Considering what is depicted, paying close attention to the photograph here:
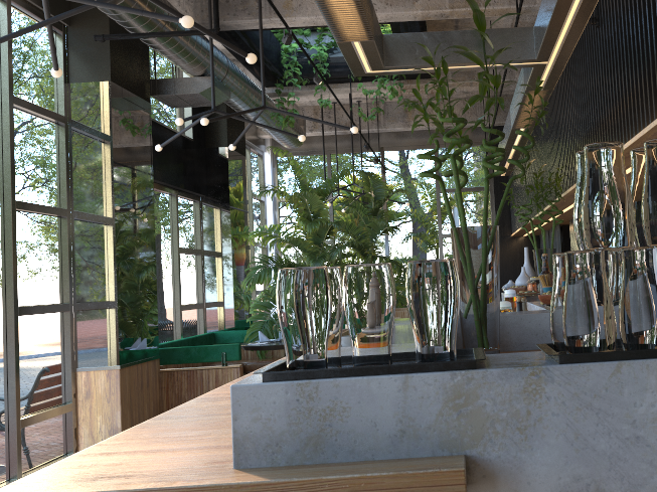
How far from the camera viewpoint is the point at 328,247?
1208 cm

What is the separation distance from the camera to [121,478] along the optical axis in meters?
1.69

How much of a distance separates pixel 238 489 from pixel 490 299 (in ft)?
6.83

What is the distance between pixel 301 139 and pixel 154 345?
2.67 metres

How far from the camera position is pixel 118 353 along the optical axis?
817cm

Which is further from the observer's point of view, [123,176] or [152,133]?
[152,133]

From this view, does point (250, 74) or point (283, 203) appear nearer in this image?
point (250, 74)

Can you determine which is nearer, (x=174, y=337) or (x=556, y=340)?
(x=556, y=340)

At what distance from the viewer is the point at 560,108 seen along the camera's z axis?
7.72 m

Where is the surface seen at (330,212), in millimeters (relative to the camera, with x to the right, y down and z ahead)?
(48, -600, 16239)

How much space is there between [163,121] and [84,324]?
11.1 feet

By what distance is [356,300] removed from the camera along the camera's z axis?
5.71 feet

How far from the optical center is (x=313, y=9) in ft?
28.8

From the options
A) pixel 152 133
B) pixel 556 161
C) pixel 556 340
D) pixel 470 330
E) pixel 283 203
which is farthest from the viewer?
pixel 283 203

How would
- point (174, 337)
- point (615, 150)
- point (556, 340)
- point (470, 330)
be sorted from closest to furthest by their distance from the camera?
point (615, 150) < point (556, 340) < point (470, 330) < point (174, 337)

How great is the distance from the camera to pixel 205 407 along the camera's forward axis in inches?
102

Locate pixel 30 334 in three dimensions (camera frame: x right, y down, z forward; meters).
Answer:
(-2.32, 0.69, 7.59)

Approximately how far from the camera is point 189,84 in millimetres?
9152

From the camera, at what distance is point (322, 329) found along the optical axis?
67.7 inches

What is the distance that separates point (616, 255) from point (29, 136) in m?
6.72

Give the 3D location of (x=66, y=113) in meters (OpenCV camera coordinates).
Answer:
(-2.26, -1.17, 8.29)

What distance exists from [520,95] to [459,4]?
4078mm

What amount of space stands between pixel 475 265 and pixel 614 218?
72.3 inches
